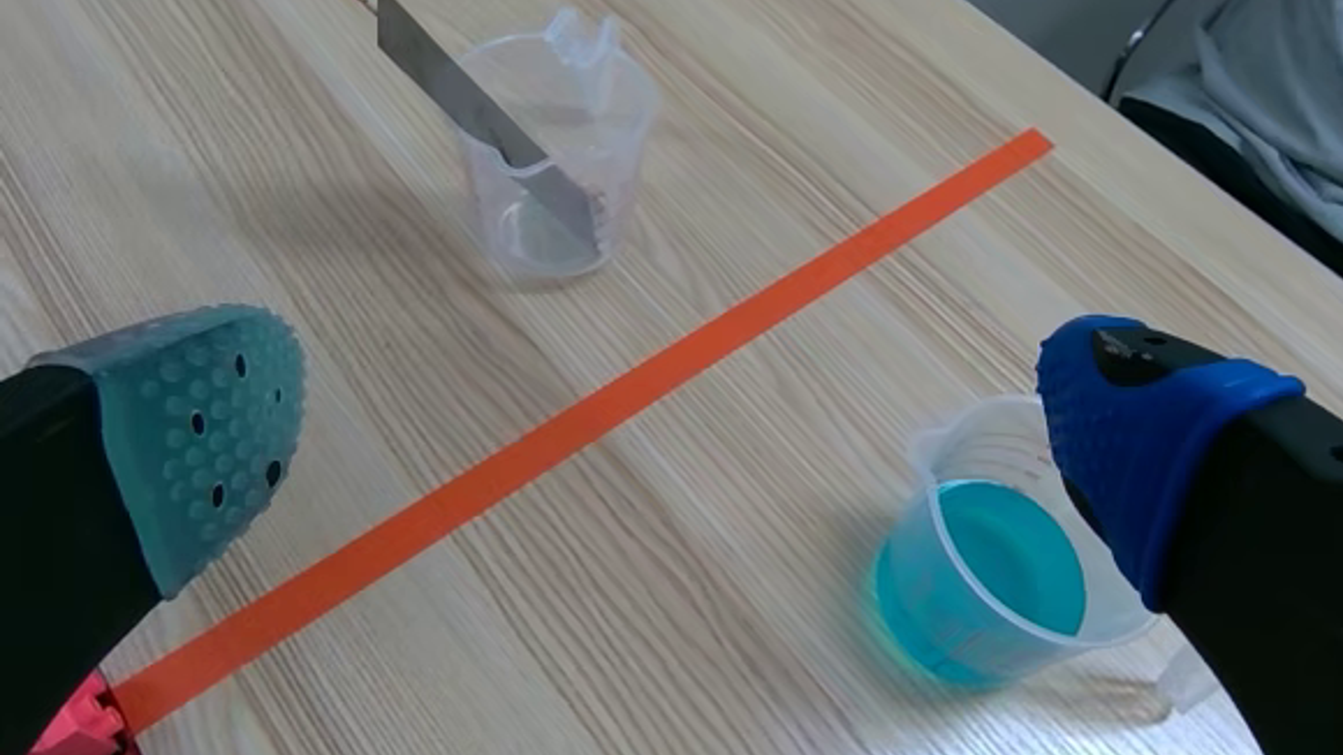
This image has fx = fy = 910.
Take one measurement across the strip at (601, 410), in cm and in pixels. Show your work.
True size ≈ 52.8 cm
Opposite edges: (124, 712), (1038, 134)
Size in pixels = √((1038 − 124)² + (712 − 134)²) = 1081 px
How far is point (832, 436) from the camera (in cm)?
41.7
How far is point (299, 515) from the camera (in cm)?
36.2
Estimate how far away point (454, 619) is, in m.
0.348
